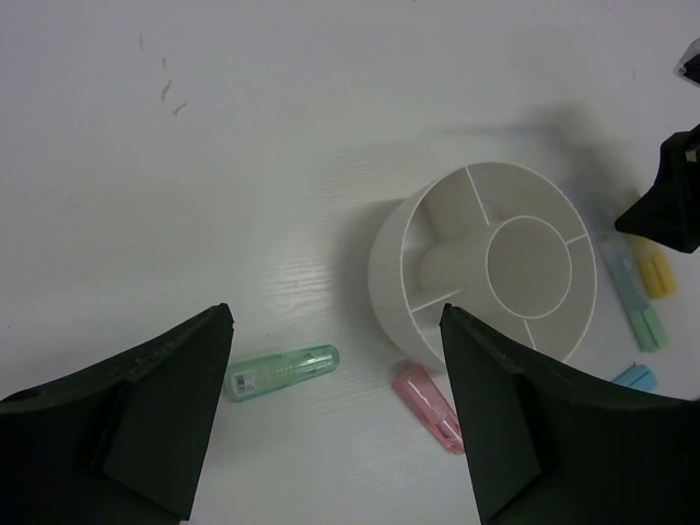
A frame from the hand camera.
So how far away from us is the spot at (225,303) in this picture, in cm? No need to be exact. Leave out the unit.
31

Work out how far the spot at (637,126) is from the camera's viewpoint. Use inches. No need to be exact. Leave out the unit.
18

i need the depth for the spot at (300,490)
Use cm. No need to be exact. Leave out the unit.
32

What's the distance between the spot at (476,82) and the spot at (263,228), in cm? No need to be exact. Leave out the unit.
24

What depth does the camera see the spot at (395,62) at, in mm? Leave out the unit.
380

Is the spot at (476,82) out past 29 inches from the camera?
No

